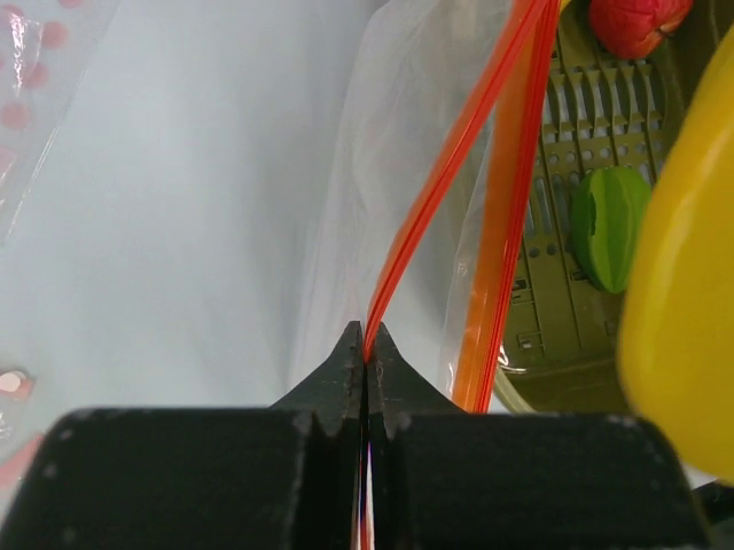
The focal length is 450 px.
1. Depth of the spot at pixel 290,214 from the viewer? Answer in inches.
15.0 inches
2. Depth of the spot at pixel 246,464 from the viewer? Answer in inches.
1.2 inches
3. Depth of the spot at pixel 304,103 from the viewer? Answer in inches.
15.3 inches
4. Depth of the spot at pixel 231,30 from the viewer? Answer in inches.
15.5 inches
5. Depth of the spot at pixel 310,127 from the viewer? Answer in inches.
15.3 inches
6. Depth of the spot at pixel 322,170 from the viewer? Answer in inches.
15.2 inches
